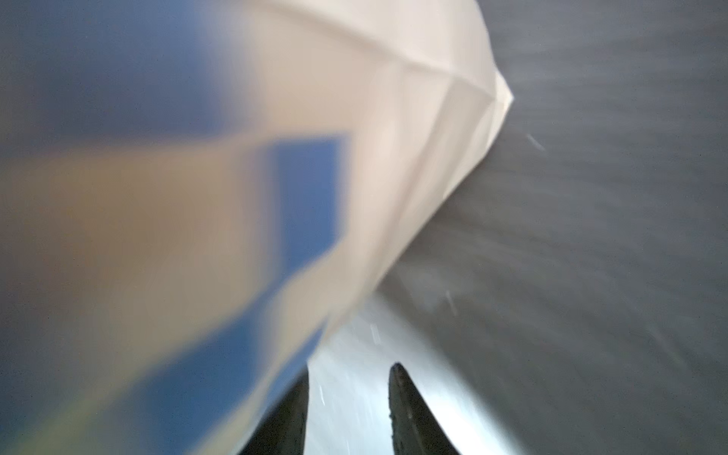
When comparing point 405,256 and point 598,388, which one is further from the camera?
point 405,256

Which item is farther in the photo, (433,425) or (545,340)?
(545,340)

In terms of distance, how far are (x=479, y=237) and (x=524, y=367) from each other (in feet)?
0.144

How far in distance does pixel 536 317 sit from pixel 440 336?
3.6 centimetres

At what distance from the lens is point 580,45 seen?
0.266ft

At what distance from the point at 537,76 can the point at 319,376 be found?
0.559 ft

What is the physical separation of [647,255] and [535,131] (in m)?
0.046

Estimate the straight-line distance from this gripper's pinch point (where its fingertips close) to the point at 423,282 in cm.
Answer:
4.9

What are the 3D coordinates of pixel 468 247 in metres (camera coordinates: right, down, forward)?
(0.048, 0.007, 0.102)

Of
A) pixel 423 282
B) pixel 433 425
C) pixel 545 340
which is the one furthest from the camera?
pixel 423 282

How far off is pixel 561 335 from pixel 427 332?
0.046 m

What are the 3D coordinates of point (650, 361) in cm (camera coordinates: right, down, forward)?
(8.2, 3.3, 6.9)

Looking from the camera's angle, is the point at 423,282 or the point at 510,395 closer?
the point at 510,395

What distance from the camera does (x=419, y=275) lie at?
0.115 m

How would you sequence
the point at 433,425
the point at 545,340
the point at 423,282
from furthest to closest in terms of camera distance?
the point at 423,282 > the point at 545,340 > the point at 433,425

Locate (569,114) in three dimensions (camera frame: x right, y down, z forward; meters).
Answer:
(0.071, -0.035, 0.082)

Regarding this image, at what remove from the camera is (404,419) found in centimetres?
6.9

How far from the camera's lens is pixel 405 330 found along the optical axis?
0.388ft

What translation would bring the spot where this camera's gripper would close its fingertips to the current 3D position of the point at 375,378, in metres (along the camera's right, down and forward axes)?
(0.015, 0.020, 0.034)

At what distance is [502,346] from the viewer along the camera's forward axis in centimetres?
9.2

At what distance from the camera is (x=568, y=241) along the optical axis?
81mm

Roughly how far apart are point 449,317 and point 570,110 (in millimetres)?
80

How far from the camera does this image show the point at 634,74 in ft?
0.241

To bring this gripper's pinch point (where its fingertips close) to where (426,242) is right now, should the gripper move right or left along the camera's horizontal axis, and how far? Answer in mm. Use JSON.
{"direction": "right", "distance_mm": 36}

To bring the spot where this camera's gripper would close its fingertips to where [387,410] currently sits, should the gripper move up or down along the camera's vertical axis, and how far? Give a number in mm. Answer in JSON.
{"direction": "down", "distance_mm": 31}

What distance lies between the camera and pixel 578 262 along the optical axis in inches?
3.13

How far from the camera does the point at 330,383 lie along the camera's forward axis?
0.486 feet
